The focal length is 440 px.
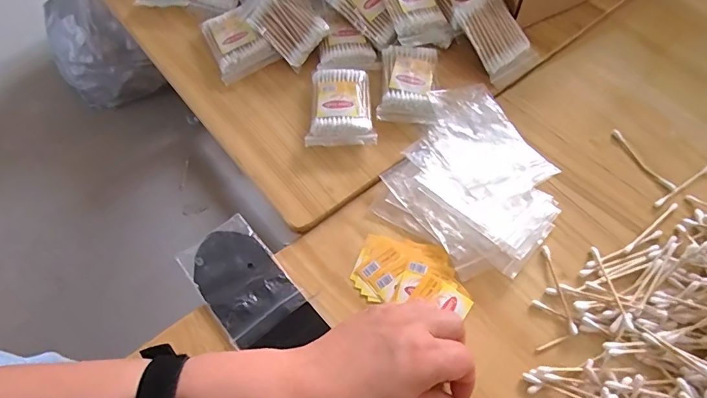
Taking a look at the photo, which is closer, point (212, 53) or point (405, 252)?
point (405, 252)

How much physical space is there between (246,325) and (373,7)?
0.334 metres

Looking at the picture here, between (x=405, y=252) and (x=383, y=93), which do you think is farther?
(x=383, y=93)

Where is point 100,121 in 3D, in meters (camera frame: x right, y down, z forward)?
(-0.654, -0.200, 1.149)

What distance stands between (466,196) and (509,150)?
0.218ft

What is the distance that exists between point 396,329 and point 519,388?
115 mm

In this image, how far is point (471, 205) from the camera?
1.235 feet

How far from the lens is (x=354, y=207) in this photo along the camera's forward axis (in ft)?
1.284

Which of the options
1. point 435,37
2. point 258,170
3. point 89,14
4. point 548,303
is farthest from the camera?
point 89,14

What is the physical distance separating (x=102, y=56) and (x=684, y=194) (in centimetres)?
116.4

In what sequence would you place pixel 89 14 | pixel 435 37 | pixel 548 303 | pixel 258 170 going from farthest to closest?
pixel 89 14
pixel 435 37
pixel 258 170
pixel 548 303

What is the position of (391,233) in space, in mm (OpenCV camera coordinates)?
(32, 29, 377)

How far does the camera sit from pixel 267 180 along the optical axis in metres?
0.400

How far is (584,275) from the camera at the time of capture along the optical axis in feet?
1.164

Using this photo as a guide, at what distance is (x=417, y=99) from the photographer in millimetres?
424

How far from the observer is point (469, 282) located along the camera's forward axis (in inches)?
13.90

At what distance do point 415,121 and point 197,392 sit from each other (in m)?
0.291

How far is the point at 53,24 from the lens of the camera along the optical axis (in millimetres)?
1030

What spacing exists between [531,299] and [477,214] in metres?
0.078

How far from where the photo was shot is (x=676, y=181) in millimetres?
392

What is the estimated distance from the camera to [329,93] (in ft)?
1.407

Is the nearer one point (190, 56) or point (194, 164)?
point (190, 56)

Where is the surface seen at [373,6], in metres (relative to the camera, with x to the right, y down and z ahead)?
(0.020, -0.199, 0.460)
